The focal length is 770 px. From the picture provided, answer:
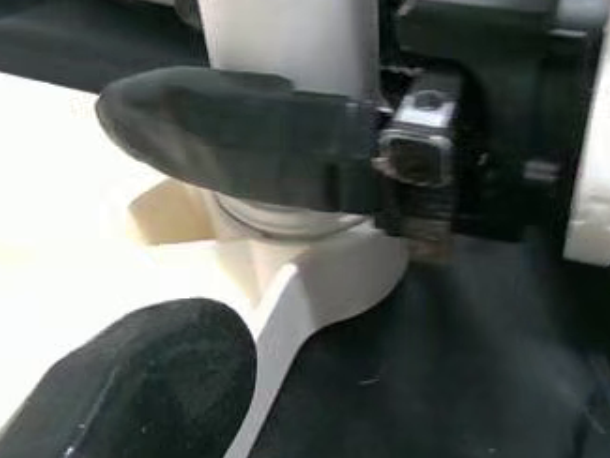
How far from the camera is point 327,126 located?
0.140m

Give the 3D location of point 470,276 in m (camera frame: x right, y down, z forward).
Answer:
(0.044, 0.013, 0.198)

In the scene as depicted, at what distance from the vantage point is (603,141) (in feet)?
0.392

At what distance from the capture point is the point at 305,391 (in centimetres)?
17.9

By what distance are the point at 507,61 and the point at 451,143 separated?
1.9 centimetres

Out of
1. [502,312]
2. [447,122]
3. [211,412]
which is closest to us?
[211,412]

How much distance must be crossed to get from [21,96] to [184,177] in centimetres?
9.7

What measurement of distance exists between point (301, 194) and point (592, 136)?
57mm

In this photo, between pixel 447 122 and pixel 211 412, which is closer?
pixel 211 412

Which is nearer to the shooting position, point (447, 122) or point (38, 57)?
point (447, 122)

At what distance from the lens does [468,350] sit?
7.10 inches

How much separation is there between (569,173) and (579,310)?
0.206ft

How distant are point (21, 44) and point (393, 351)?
172 mm

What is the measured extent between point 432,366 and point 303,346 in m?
0.032

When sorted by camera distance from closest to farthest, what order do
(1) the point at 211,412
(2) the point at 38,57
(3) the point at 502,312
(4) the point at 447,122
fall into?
(1) the point at 211,412 < (4) the point at 447,122 < (3) the point at 502,312 < (2) the point at 38,57

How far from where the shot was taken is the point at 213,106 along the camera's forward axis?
14.8 cm

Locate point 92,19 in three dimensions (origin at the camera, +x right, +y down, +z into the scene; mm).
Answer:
(-72, -71, 276)

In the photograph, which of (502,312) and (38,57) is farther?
(38,57)

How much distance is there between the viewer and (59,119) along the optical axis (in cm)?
22.9

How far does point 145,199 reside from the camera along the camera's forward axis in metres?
0.199

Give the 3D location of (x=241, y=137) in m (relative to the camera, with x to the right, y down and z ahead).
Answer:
(-0.012, -0.017, 0.147)

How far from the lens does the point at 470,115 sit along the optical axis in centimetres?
13.8

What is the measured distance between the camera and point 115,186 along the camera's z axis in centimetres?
20.7
